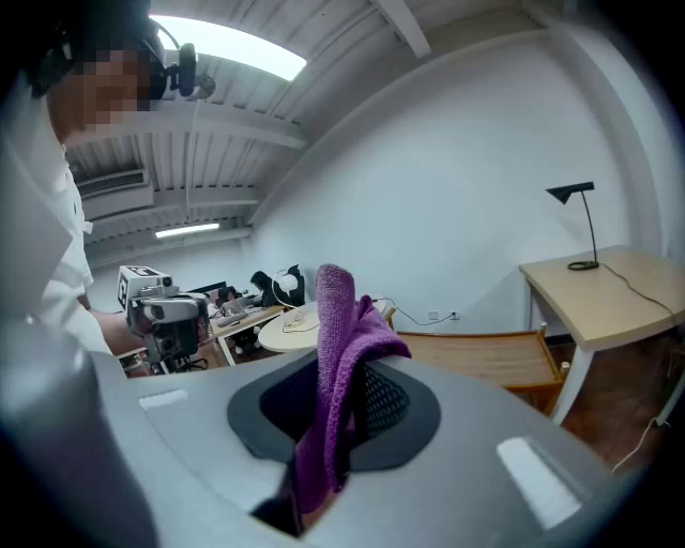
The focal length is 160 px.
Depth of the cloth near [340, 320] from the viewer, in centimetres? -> approx. 9.6 centimetres
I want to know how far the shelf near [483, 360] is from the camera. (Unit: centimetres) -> approx. 38.2 centimetres
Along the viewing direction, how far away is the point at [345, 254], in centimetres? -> approx. 177.3 centimetres
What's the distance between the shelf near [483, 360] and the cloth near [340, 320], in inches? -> approx. 23.5 inches
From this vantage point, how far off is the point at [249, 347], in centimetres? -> approx. 203.0 centimetres
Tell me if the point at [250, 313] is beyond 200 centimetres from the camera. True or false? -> false
